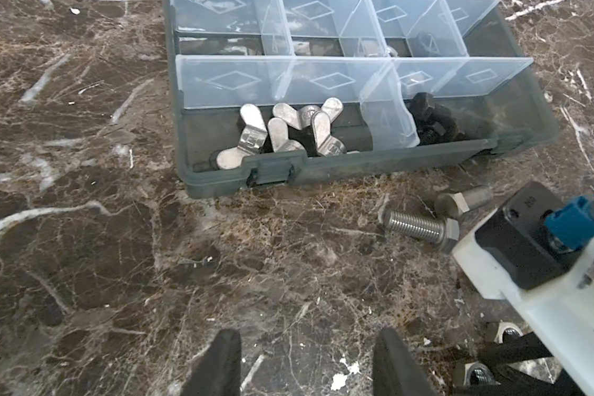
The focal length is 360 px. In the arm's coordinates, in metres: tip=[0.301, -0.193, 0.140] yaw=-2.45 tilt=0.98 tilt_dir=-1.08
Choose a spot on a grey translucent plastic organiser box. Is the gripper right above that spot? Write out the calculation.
Grey translucent plastic organiser box: pixel (223, 3)
Spot straight below the gripper: (238, 348)
Gap right in the picture ≈ -0.034 m
Gap up in the picture ≈ 0.208 m
Picture right, in the arm's axes = (cos(yaw), sin(yaw)) = (cos(-2.45), sin(-2.45)) = (-0.770, -0.638)
Picture up, in the arm's axes = (-sin(yaw), cos(yaw)) = (0.638, -0.770)
Move = gap right × picture right + gap up × picture up = -0.034 × (-0.770, -0.638) + 0.208 × (0.638, -0.770) = (0.159, -0.138) m
Target = tip + move = (0.301, -0.193) + (0.159, -0.138) = (0.460, -0.331) m
Length of the move = √(0.159² + (-0.138)²) = 0.211 m
Lined up (within 0.02 m)? 0.211 ≥ 0.02, so no
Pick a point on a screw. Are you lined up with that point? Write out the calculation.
Screw: pixel (441, 232)
Spot straight below the gripper: (238, 348)
Gap right in the picture ≈ 0.136 m
Gap up in the picture ≈ 0.068 m
Picture right, in the arm's axes = (cos(yaw), sin(yaw)) = (cos(-2.45), sin(-2.45)) = (-0.770, -0.638)
Picture up, in the arm's axes = (-sin(yaw), cos(yaw)) = (0.638, -0.770)
Move = gap right × picture right + gap up × picture up = 0.136 × (-0.770, -0.638) + 0.068 × (0.638, -0.770) = (-0.061, -0.139) m
Target = tip + move = (0.301, -0.193) + (-0.061, -0.139) = (0.240, -0.332) m
Length of the move = √((-0.061)² + (-0.139)²) = 0.152 m
Lined up (within 0.02 m)? 0.152 ≥ 0.02, so no
